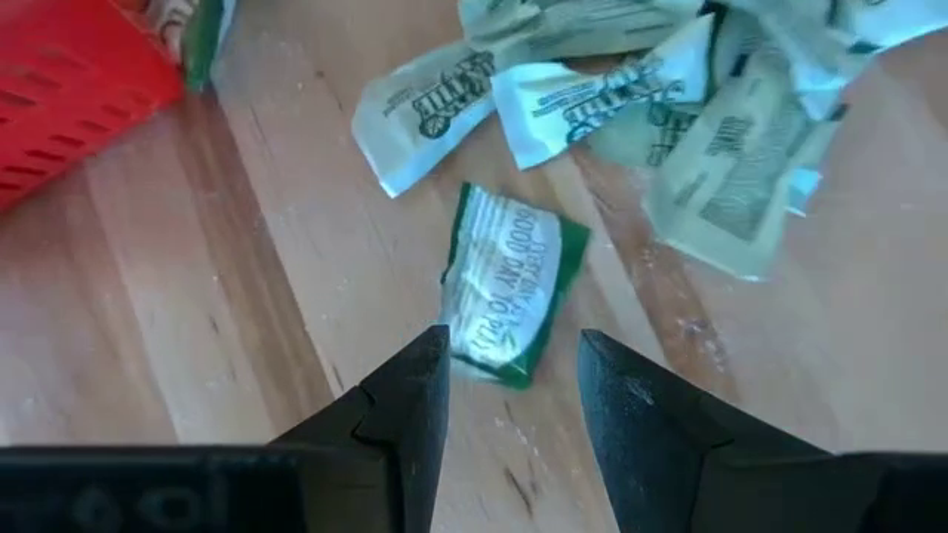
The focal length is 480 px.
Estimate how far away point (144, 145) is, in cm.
14.0
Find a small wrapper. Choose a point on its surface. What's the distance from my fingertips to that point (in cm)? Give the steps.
Where the fingertips would meet: pixel (522, 354), depth ~ 11.0 cm
Small wrapper: pixel (519, 245), depth ~ 13.3 cm
Ahead = object depth - fingertip depth = 13.3 - 11.0 = 2.3 cm
Right of the fingertips ~ 0.1 cm
Down from the fingertips ~ -2.6 cm
Straight-line distance = sqrt(ahead**2 + right**2 + down**2) = sqrt(2.3**2 + 0.1**2 + (-2.6)**2) = 3.5 cm
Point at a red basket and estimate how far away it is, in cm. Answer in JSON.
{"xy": [91, 76], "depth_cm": 11.2}
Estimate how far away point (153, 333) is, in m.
0.135
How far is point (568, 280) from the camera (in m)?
0.133
